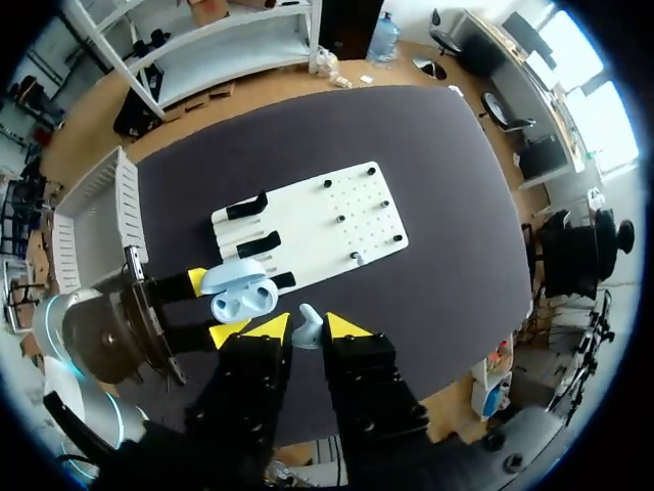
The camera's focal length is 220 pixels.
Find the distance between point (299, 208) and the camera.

0.338 m

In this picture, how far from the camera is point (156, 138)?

1.111 m

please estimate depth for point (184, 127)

1.124 m

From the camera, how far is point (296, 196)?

0.340 m

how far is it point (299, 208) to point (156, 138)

1.498 m

